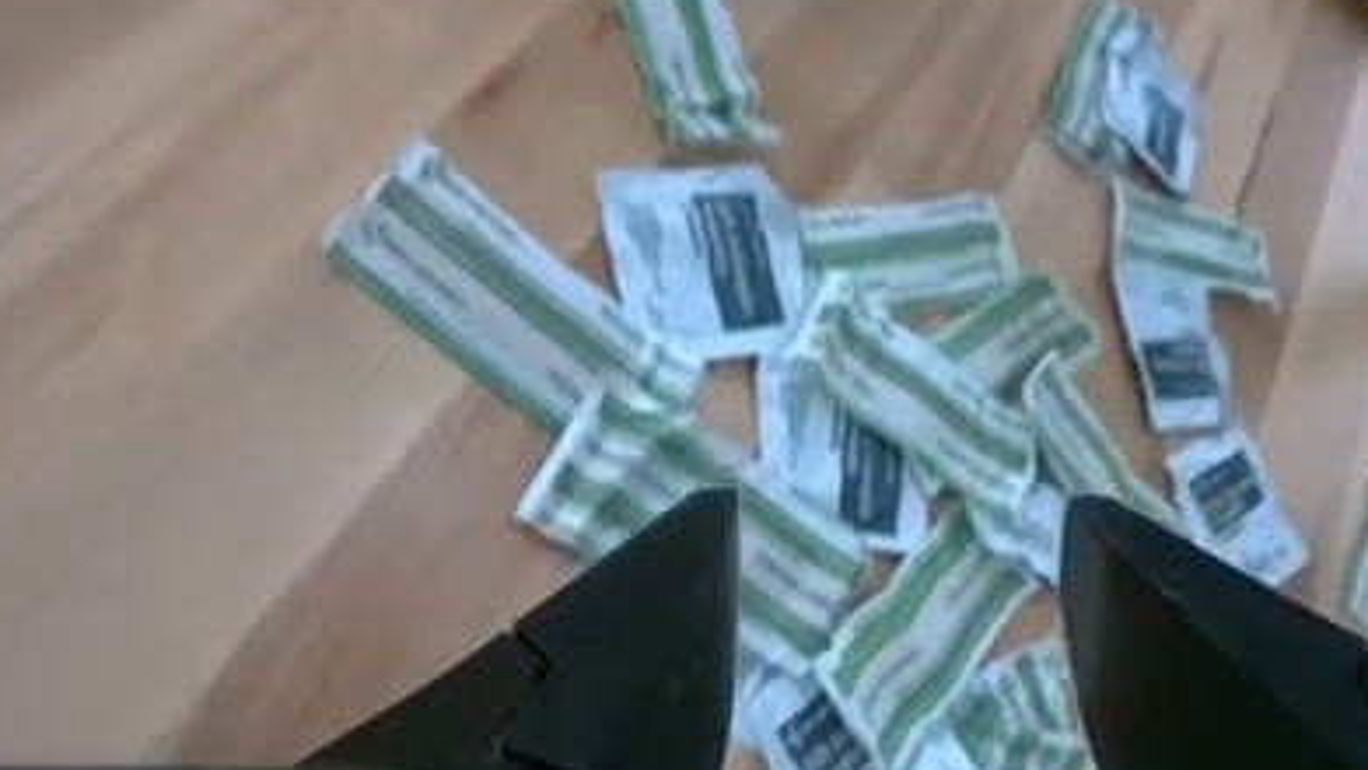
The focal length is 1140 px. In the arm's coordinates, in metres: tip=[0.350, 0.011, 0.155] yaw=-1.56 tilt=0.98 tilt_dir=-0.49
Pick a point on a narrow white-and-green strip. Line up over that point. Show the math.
Narrow white-and-green strip: pixel (701, 89)
Where the gripper would land: (414, 753)
Error right in the image ≈ 0.047 m
Error up in the image ≈ 0.176 m
Image right, in the arm's axes = (cos(yaw), sin(yaw)) = (cos(-1.56), sin(-1.56)) = (0.011, -1.000)
Image up, in the arm's axes = (-sin(yaw), cos(yaw)) = (1.000, 0.011)
Move = error right × image right + error up × image up = 0.047 × (0.011, -1.000) + 0.176 × (1.000, 0.011) = (0.177, -0.045) m
New position = tip + move = (0.350, 0.011) + (0.177, -0.045) = (0.527, -0.034) m
Length of the move = √(0.177² + (-0.045)²) = 0.183 m
Lined up already (within 0.02 m)? 0.183 ≥ 0.02, so no
